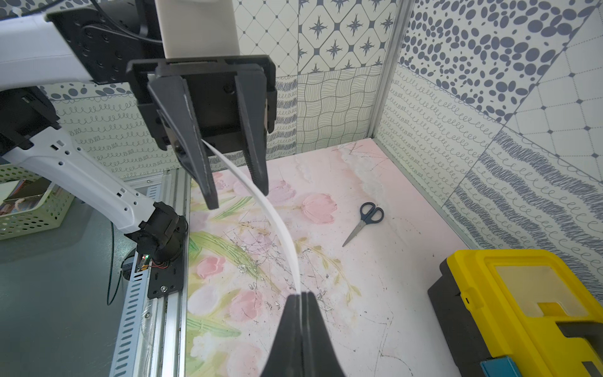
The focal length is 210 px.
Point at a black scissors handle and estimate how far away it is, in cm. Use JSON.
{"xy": [365, 215], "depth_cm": 61.6}
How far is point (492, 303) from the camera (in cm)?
31.6
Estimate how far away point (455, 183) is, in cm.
60.1
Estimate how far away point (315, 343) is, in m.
0.065
